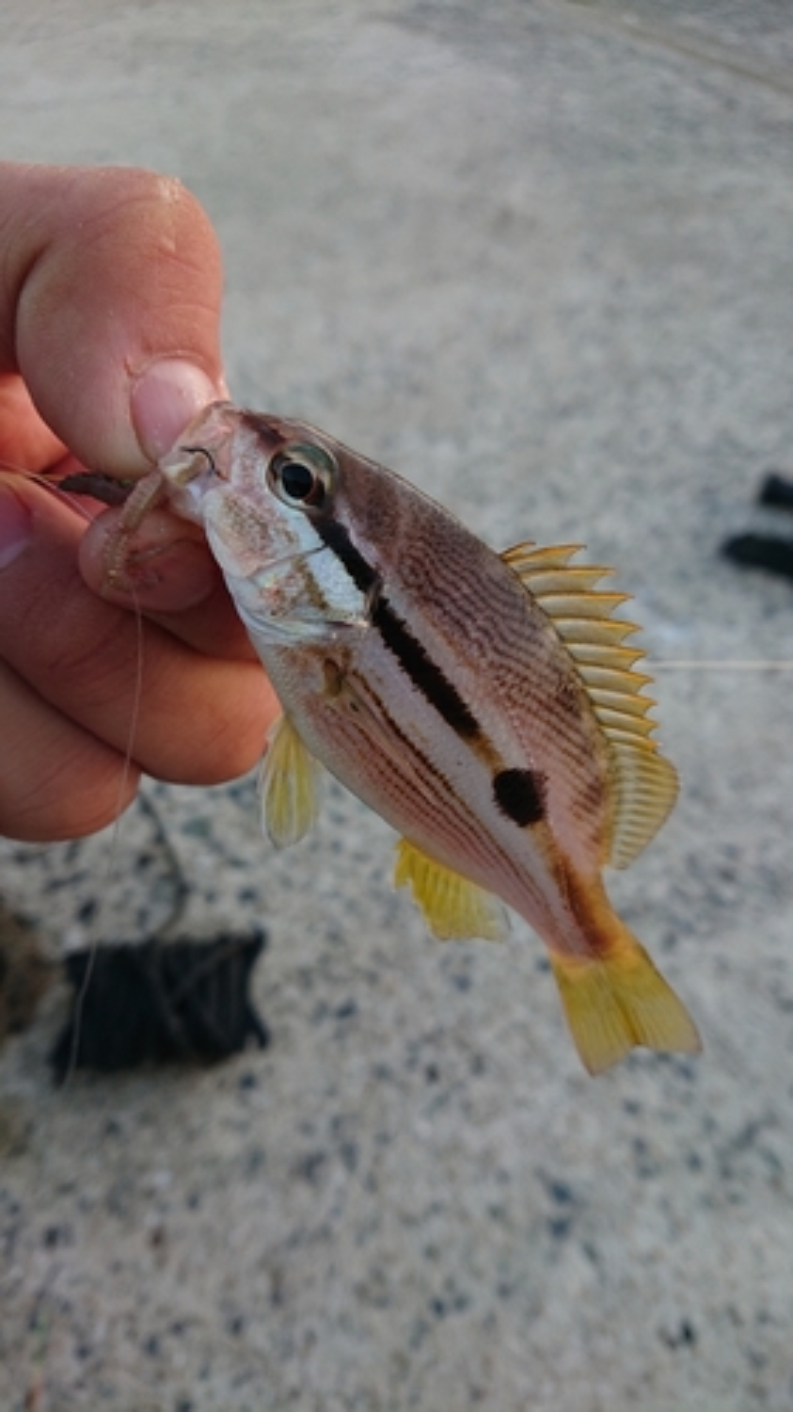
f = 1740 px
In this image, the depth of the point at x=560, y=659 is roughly 53 centimetres.
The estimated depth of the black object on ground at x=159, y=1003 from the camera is 72 centimetres.
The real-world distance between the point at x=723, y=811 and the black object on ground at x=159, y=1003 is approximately 31 centimetres.
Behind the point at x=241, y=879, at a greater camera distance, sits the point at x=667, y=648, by 14 centimetres.
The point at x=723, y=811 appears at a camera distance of 86 centimetres.
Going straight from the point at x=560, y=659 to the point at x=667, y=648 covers 43 centimetres.
